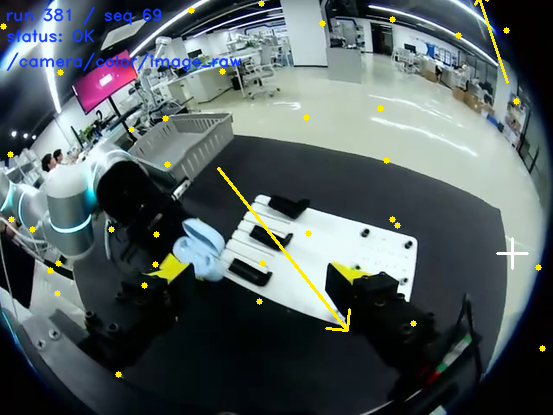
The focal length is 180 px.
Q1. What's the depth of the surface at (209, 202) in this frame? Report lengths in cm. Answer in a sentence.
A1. From the lens, the surface at (209, 202) is about 36.1 cm away.

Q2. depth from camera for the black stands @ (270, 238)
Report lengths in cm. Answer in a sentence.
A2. The range from the camera to the black stands @ (270, 238) is 25.8 cm.

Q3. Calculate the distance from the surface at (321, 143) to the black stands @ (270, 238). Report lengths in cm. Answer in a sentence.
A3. Straight-line distance, the surface at (321, 143) to the black stands @ (270, 238): 166.4 cm.

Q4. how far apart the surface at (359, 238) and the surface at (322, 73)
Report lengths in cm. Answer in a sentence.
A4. The real-world distance between the surface at (359, 238) and the surface at (322, 73) is approximately 461.5 cm.

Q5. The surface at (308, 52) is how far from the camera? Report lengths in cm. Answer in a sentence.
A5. Along the camera's viewing axis, the surface at (308, 52) is 358.8 cm out.

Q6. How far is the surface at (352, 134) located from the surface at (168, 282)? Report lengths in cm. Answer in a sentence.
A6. The real-world distance between the surface at (352, 134) and the surface at (168, 282) is approximately 204.8 cm.

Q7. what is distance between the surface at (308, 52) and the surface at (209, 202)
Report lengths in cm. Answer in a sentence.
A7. The surface at (308, 52) and the surface at (209, 202) sit about 530.5 cm from each other.

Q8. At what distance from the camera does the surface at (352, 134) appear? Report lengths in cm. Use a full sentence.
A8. The distance between the camera and the surface at (352, 134) comes out to 171.0 cm.

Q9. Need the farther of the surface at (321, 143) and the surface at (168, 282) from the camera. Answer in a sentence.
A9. Between the surface at (321, 143) and the surface at (168, 282), the object deeper in the scene is the surface at (321, 143).

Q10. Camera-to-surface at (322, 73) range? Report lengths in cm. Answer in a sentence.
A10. Along the camera's viewing axis, the surface at (322, 73) is 341.7 cm out.

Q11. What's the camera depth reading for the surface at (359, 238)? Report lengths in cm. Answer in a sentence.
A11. Looking through the camera, the surface at (359, 238) is about 25.0 cm away.

